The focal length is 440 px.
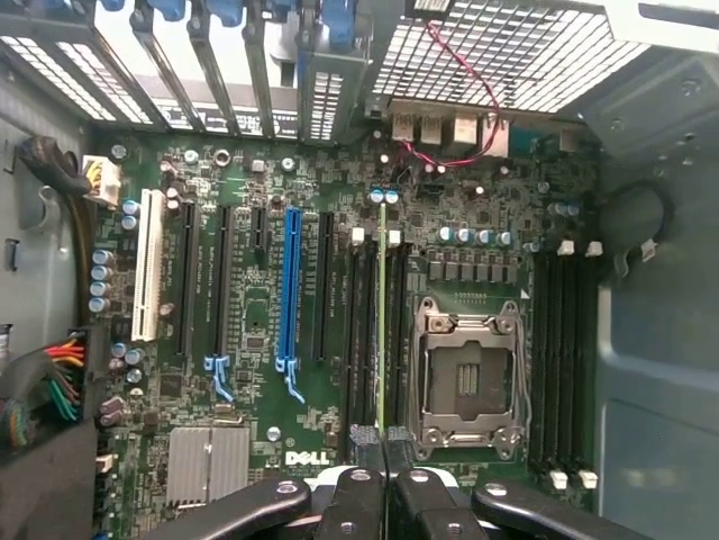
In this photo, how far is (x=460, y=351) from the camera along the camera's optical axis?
28.2 centimetres

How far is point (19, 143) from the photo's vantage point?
199 mm

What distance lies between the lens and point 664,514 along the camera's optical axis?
9.45 inches

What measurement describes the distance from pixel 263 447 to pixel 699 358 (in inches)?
9.62

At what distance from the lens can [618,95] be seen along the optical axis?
223 mm

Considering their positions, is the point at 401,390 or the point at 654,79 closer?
the point at 654,79

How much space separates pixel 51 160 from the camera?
199 millimetres

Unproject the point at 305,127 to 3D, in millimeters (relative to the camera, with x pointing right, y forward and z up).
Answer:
(-30, 248, 83)

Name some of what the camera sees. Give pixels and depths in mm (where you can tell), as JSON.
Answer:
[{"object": "motherboard", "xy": [260, 325], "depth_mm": 269}, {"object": "bare processor socket", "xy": [465, 376], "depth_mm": 283}, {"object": "ram", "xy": [382, 325]}, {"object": "finned heatsink", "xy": [209, 462], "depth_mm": 254}]

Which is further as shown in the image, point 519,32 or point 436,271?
point 436,271

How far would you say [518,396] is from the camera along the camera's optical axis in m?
0.288

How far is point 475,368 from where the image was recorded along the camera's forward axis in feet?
0.932

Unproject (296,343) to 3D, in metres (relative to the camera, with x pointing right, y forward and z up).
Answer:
(-0.038, 0.271, -0.042)

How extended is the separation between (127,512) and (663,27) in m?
0.350

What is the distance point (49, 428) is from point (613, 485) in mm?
324

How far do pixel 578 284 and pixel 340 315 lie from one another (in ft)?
0.528

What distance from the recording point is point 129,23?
161 mm
